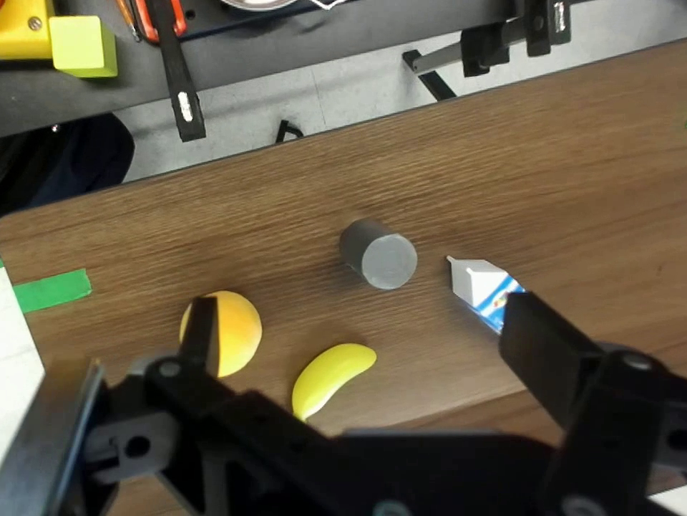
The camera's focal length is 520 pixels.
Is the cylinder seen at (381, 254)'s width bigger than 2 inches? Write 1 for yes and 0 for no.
0

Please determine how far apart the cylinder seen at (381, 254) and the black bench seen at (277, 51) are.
approx. 6.8 inches

